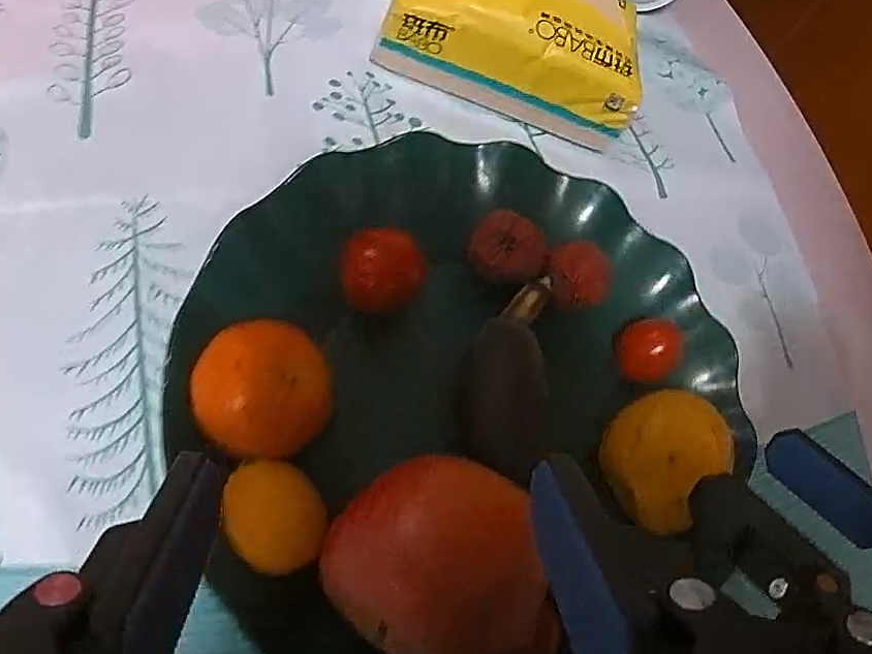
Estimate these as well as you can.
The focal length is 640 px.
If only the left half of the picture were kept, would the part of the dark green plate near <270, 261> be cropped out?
no
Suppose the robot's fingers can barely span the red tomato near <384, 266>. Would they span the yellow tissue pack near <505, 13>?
no
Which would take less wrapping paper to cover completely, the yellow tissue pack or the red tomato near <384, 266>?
the red tomato
